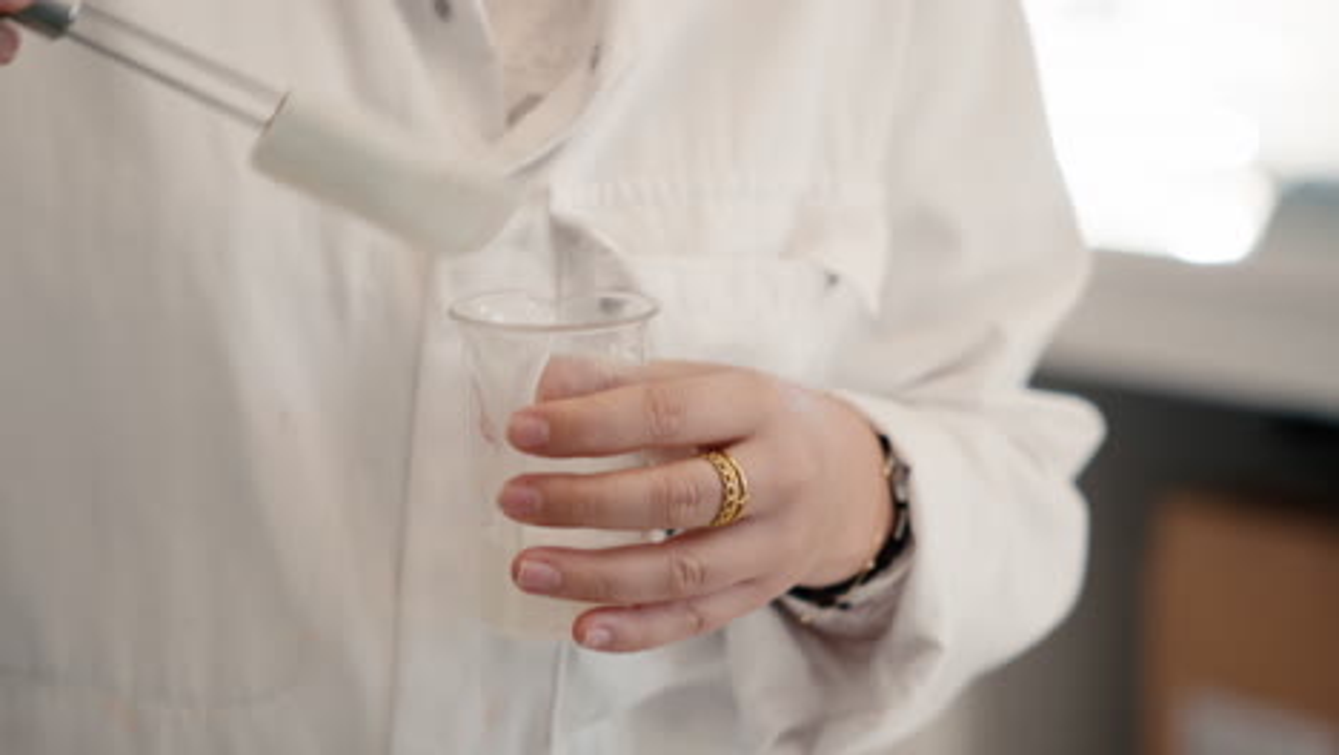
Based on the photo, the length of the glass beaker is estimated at 11.1 cm.
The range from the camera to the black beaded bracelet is 83.0 cm.
